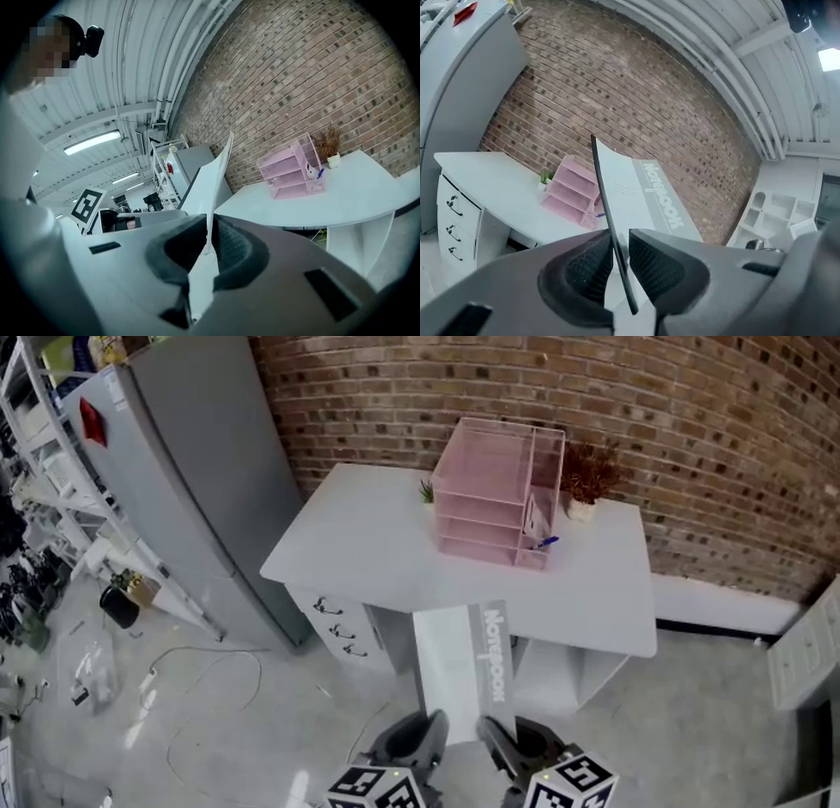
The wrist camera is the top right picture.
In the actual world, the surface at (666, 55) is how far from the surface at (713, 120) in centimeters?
85 cm

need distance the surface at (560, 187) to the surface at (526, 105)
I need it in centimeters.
75 cm

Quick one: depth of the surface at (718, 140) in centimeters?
135 cm

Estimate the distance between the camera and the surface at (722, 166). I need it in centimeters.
142 cm

